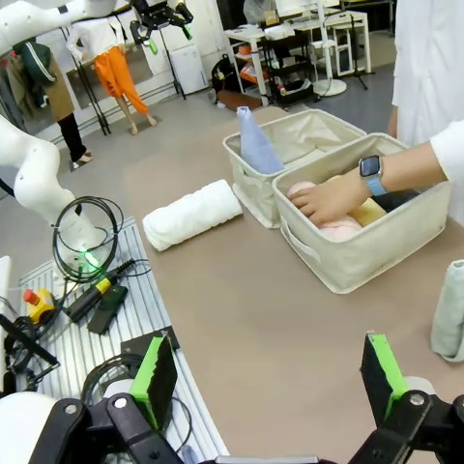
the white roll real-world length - 210 mm
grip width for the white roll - 87 mm
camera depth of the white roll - 744 mm
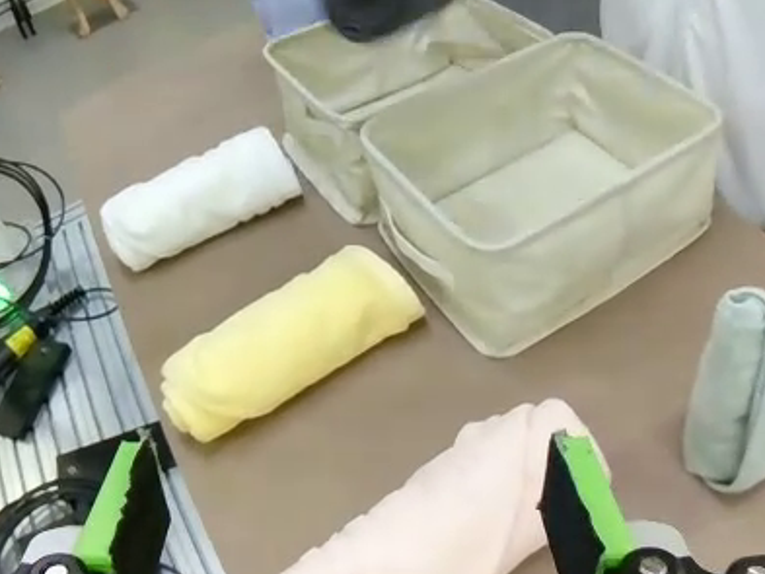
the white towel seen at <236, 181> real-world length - 207 mm
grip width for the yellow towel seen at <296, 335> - 86 mm
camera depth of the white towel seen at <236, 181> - 743 mm
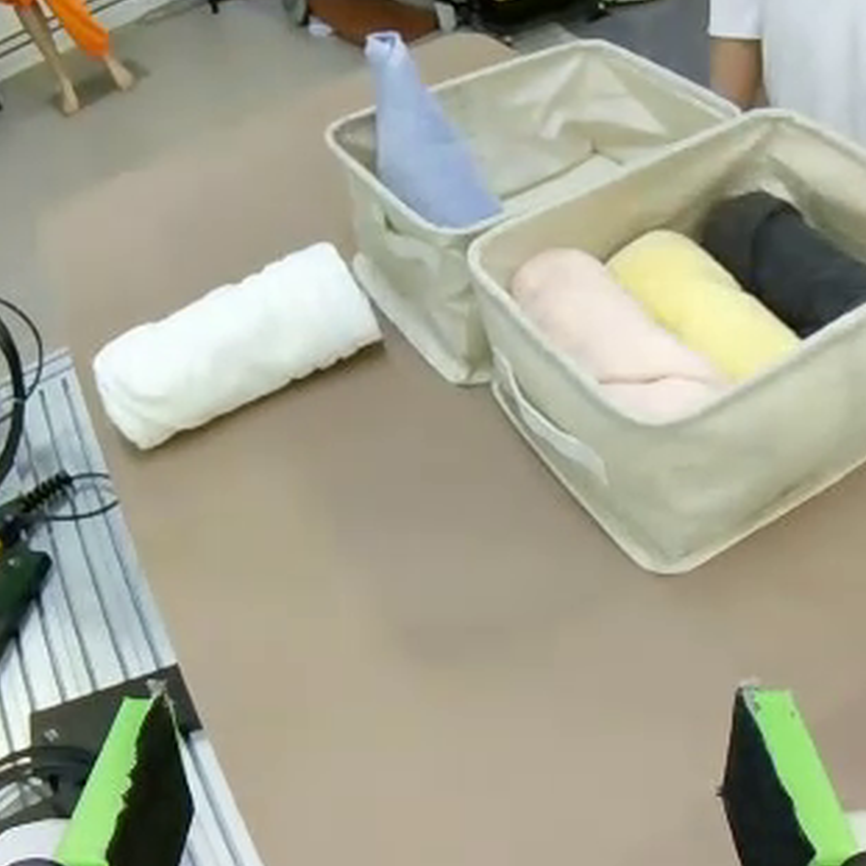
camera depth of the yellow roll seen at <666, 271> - 665 mm
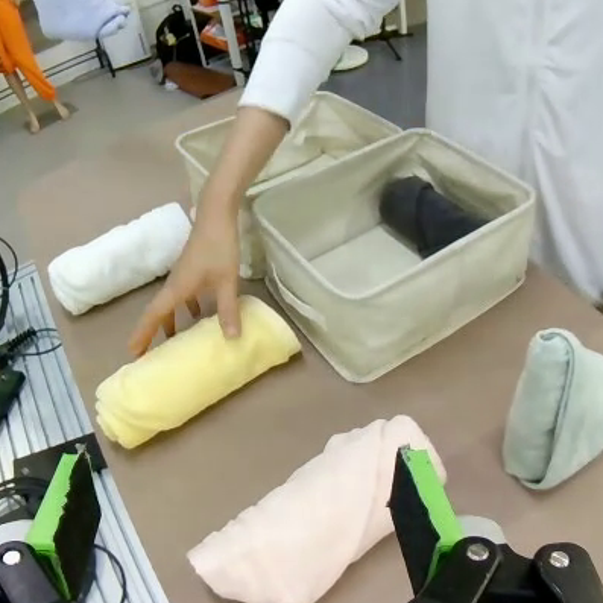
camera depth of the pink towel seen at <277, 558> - 404 mm
